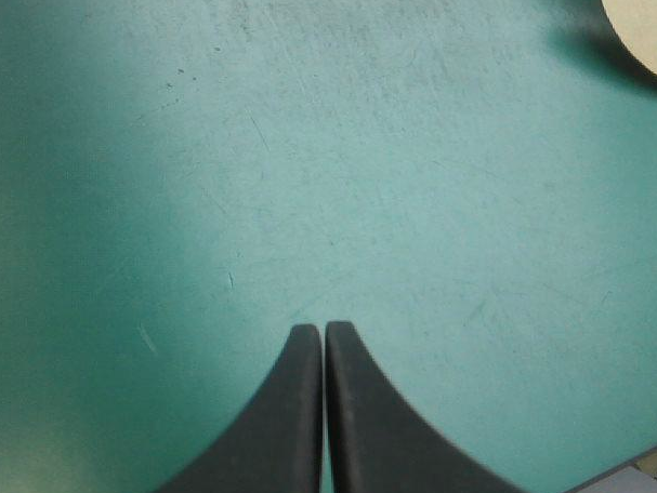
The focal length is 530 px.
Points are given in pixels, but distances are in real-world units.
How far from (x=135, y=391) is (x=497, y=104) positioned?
289mm

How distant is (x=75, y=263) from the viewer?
0.303 meters

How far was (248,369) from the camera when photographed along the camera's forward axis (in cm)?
29.4

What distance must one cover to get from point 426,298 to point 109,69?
250mm

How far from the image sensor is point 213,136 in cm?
33.7

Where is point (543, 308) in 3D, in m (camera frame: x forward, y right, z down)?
(0.321, 0.126, 0.036)

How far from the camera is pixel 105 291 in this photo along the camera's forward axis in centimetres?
30.0

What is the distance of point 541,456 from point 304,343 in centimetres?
24.2

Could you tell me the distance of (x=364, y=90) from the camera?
1.178ft

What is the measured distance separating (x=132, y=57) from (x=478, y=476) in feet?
1.167

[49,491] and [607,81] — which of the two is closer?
[49,491]

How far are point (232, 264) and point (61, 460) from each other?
0.129 m

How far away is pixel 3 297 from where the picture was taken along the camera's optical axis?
29.3 cm

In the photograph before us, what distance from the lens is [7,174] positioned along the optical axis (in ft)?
1.036

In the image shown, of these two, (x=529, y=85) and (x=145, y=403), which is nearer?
(x=145, y=403)

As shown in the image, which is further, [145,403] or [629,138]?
[629,138]

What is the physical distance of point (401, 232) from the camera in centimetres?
32.8

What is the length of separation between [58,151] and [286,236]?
14.8 centimetres

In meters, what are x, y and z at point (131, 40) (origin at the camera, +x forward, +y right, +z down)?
(0.355, -0.133, -0.139)

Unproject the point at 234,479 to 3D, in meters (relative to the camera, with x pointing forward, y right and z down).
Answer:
(0.065, -0.011, 0.028)

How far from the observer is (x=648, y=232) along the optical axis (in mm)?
343
